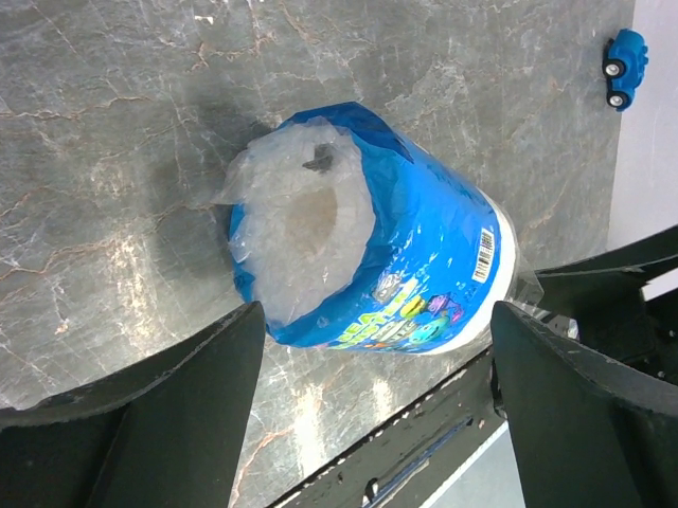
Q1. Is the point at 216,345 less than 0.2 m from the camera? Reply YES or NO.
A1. YES

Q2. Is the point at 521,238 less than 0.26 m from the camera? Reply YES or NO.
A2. NO

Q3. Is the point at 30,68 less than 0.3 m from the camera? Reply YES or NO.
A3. YES

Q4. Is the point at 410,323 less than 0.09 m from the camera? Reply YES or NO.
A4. NO

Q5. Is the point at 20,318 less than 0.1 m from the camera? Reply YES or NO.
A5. NO

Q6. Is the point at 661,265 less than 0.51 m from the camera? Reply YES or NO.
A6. YES

